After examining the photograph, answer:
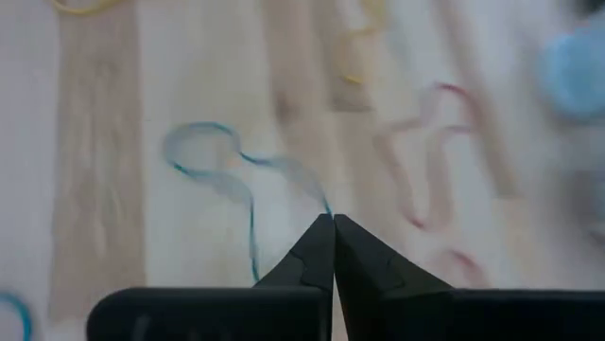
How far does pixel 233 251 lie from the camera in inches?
7.53

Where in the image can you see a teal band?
(248, 189)

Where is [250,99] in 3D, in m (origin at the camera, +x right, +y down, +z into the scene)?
(-0.039, -0.053, 0.225)

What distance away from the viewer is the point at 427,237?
0.231 meters

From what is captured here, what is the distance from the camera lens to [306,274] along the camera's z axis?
64mm

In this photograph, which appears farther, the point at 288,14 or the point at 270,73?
the point at 288,14

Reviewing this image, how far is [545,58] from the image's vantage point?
31.9 centimetres

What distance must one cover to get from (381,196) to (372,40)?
0.142 m

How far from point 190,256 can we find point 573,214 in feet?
1.079

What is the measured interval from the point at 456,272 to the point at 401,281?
20.0 centimetres

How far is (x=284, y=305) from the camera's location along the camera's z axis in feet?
0.117

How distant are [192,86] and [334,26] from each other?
0.439 feet

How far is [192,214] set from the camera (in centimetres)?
19.1

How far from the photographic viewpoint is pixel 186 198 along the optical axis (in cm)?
19.3

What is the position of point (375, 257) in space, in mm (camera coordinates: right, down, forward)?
(17, 20, 73)

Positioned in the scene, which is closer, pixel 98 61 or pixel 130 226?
pixel 130 226

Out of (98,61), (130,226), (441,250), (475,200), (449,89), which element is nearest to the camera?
(130,226)

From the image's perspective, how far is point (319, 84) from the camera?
0.244 m
